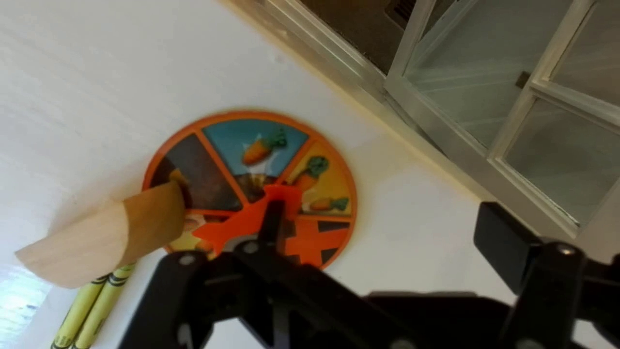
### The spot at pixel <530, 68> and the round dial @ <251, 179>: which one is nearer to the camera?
the round dial @ <251, 179>

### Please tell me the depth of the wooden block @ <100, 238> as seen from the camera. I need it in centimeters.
roughly 13.9 centimeters

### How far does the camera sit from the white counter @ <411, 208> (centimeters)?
roughly 17.4 centimeters

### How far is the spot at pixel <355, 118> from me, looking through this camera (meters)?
roughly 0.149 meters

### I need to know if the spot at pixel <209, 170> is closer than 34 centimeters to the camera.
yes

